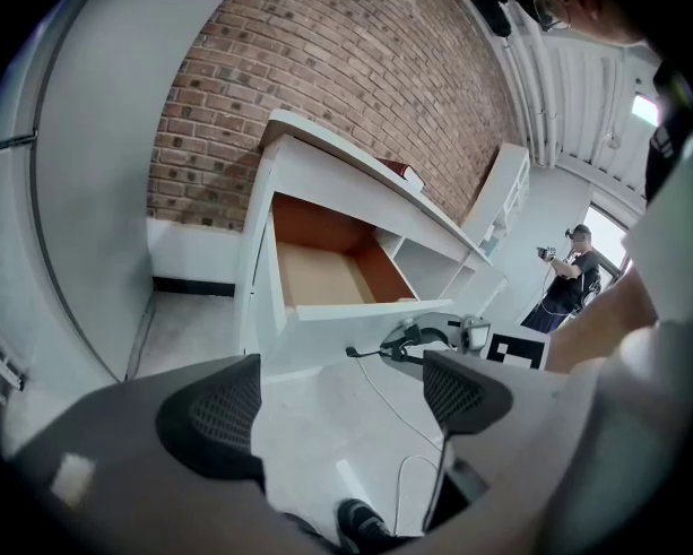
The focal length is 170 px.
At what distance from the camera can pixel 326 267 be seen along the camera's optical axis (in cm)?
42.1

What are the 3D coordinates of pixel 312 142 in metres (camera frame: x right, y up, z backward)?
(-0.044, 0.175, -0.185)

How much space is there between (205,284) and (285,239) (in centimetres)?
63.7

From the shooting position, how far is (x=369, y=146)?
721 millimetres

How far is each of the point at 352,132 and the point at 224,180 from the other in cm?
59.9

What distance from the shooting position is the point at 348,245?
469 millimetres

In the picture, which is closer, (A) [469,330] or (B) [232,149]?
(A) [469,330]

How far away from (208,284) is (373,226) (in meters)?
0.810

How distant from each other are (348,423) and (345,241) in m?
0.681

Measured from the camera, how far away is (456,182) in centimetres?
116.6

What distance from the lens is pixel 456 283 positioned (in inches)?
39.47

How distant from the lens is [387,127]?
68.9cm

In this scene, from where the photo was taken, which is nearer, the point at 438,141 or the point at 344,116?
the point at 344,116

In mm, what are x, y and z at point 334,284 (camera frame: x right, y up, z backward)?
(-30, -16, -402)

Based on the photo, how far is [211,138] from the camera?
421mm

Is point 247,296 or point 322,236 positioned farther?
point 322,236

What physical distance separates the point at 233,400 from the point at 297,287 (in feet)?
0.972

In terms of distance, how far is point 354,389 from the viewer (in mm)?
696

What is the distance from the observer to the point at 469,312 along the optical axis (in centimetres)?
138.2

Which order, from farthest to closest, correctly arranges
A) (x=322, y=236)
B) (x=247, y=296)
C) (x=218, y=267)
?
(x=218, y=267)
(x=322, y=236)
(x=247, y=296)

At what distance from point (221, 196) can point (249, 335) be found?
587 millimetres

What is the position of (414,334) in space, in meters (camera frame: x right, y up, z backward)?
(0.090, -0.076, -0.214)

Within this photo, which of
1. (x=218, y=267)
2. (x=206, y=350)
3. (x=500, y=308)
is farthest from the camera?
(x=500, y=308)
